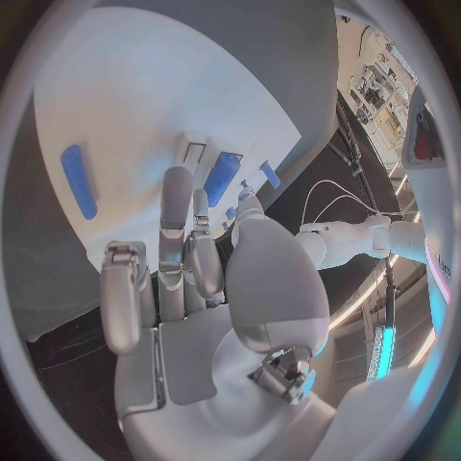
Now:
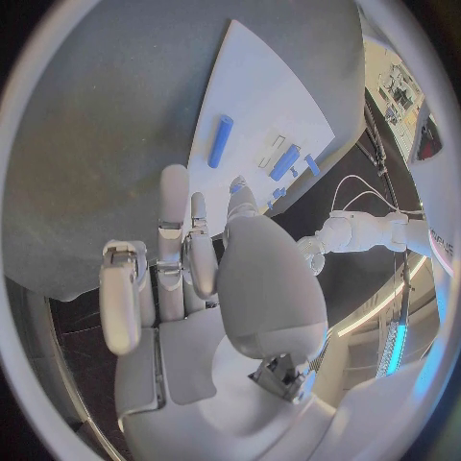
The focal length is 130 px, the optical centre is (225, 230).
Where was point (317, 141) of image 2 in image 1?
[274, 146]
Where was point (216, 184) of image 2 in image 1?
[122, 227]
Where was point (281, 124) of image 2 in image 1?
[195, 125]
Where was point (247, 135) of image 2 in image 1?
[131, 158]
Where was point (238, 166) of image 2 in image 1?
[143, 200]
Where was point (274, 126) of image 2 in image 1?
[179, 131]
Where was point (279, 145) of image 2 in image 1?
[195, 159]
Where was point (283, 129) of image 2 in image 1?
[203, 132]
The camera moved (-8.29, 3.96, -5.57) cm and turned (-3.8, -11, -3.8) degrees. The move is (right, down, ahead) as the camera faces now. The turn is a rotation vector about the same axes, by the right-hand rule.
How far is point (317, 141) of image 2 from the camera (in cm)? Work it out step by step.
In image 1: (274, 146)
Lens distortion: too large to triangulate
Depth by eye ≈ 23.3 cm
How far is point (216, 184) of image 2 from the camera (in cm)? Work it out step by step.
In image 1: (122, 227)
Lens distortion: too large to triangulate
Depth by eye ≈ 20.3 cm
